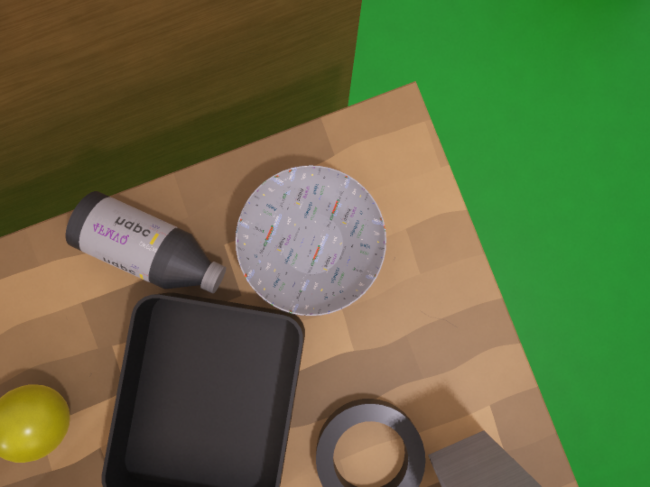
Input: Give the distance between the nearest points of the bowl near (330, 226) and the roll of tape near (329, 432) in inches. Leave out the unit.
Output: 4
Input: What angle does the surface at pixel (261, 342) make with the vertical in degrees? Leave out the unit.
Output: 90
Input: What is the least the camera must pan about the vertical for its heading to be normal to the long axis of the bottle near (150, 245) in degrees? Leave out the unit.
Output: 24
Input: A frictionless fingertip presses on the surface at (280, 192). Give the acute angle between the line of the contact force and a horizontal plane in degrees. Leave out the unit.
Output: 37
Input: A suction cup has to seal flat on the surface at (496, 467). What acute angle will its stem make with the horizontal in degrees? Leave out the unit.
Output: 0
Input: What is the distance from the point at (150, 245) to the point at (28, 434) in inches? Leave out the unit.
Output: 8
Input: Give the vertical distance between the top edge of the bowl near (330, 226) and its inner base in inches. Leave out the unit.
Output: 2
